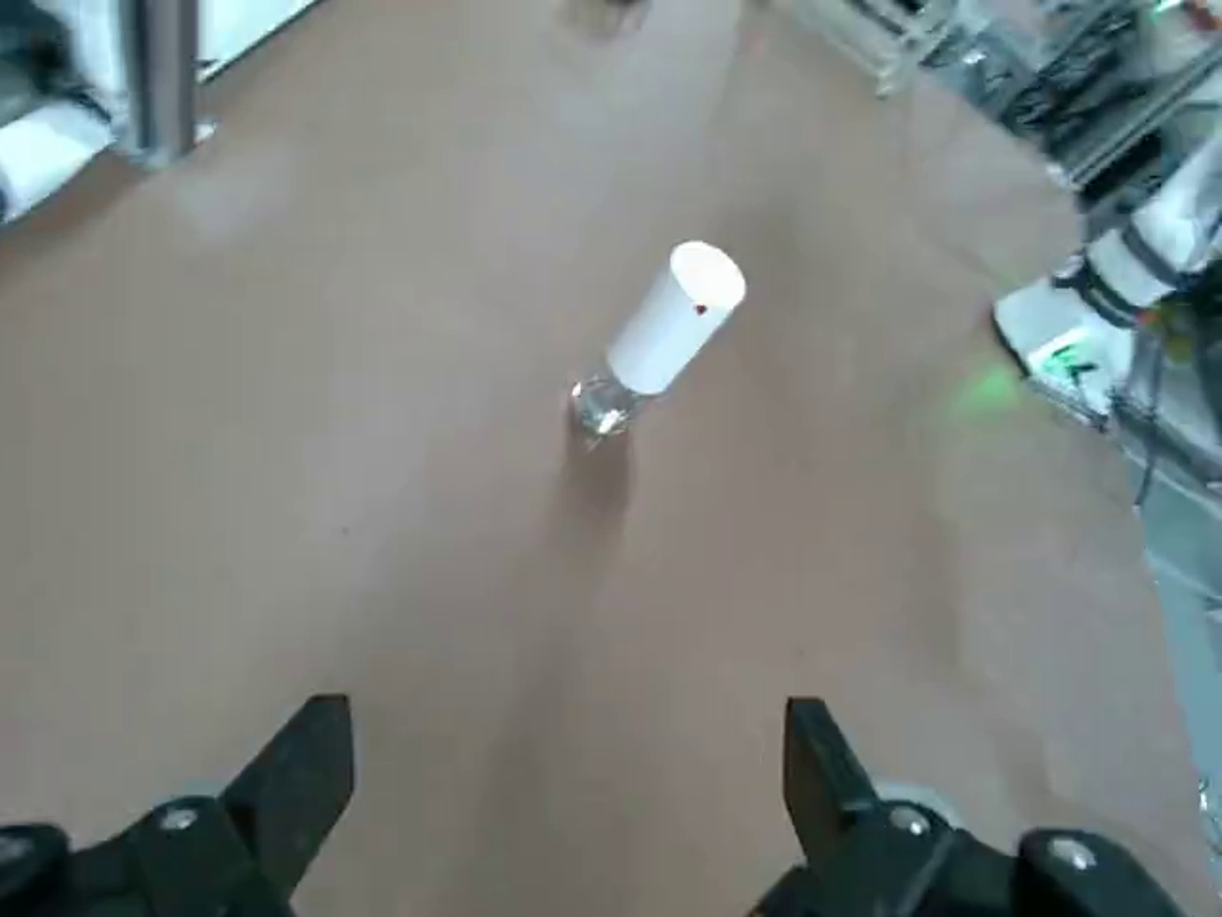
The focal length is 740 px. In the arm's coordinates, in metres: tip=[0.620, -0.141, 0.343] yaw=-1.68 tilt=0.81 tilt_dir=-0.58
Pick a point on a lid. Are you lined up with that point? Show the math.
Lid: at (676, 319)
Where the gripper would land if it went straight down: (347, 855)
Gap right in the image ≈ 0.140 m
Gap up in the image ≈ 0.332 m
Image right, in the arm's axes = (cos(yaw), sin(yaw)) = (cos(-1.68), sin(-1.68)) = (-0.109, -0.994)
Image up, in the arm's axes = (-sin(yaw), cos(yaw)) = (0.994, -0.109)
Move = gap right × image right + gap up × image up = 0.140 × (-0.109, -0.994) + 0.332 × (0.994, -0.109) = (0.315, -0.175) m
Goal = tip + move = (0.620, -0.141) + (0.315, -0.175) = (0.935, -0.316) m
Length of the move = √(0.315² + (-0.175)²) = 0.360 m
Lined up (within 0.02 m)? 0.360 ≥ 0.02, so no
